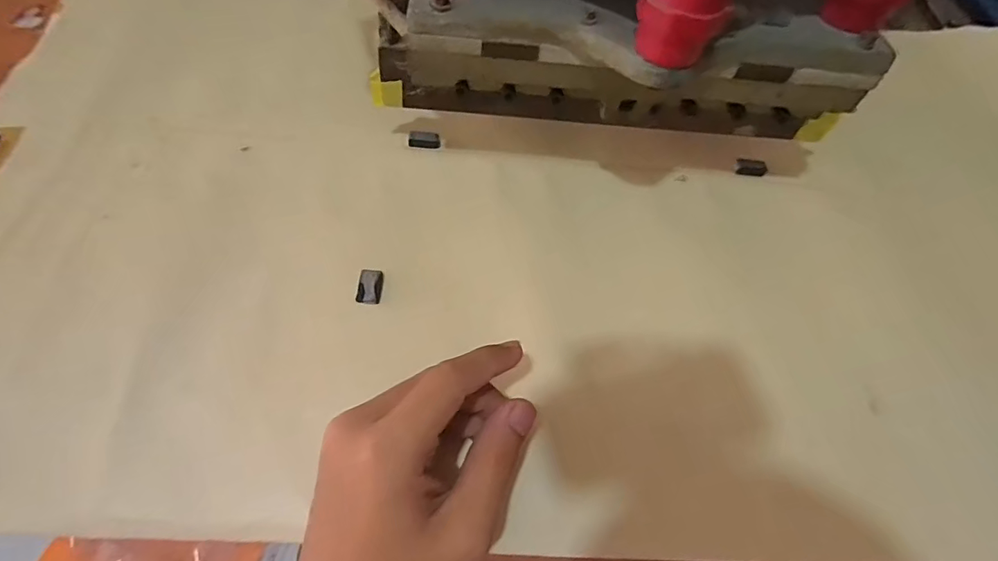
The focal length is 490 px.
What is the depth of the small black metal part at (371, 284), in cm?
30.7
